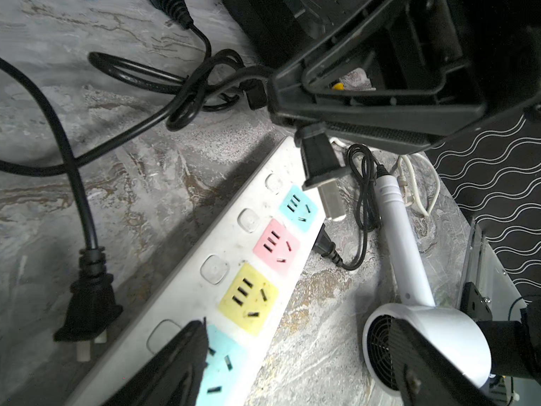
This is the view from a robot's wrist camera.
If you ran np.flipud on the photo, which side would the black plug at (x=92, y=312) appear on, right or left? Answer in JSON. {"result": "left"}
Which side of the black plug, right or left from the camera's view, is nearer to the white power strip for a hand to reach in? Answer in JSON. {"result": "right"}
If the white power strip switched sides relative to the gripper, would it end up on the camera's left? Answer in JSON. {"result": "no"}
